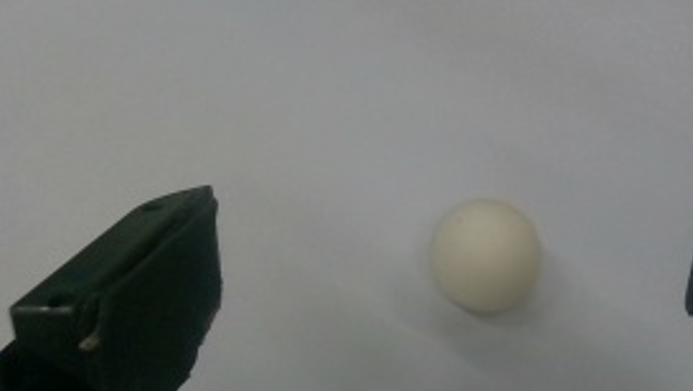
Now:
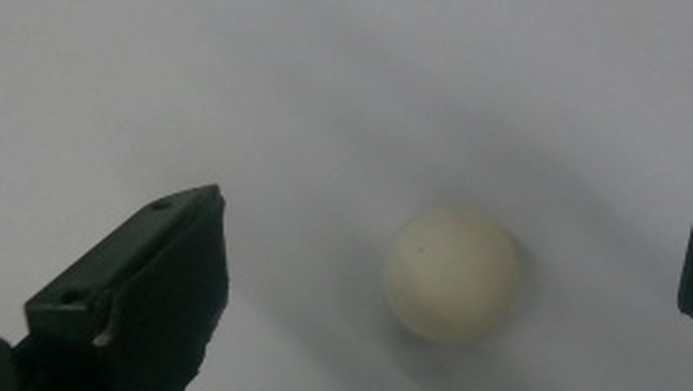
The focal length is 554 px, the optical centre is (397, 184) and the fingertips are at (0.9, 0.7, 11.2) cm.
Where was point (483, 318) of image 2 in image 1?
[507, 292]
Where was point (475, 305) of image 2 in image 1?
[501, 281]
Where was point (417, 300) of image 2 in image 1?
[452, 273]
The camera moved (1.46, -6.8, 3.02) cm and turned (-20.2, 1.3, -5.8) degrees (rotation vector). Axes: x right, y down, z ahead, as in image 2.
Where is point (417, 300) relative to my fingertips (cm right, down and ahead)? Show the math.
Match in image 1: (452, 273)
Lens distortion: small
With the camera's turn undone = (452, 273) rotated by (20.2, -1.3, 5.8) degrees = (440, 80)
Shift in y = 80 - 300 = -220 px
Pixels from centre = 80 - 184 = -104 px
Depth = (focal length · move down - pixels from centre · move ahead) / shift = (554 · (-6.8) - (-104) · 3.02) / (-220) = (-3767.2 - (-314.08)) / (-220) = -3453.12 / (-220) = 15.7 cm
Right of the camera = (x - centre x) · depth / focal length = (417 - 397) · 15.7 / 554 = 0.6 cm
Down from the camera = (y - centre y) · depth / focal length = (300 - 184) · 15.7 / 554 = 3.3 cm
From the fingertips = (right, down, depth) - fingertips = (0.6, 3.3, 15.7) - (0.9, 0.7, 11.2) = (-0.3, 2.6, 4.5) cm
Between the fingers? no
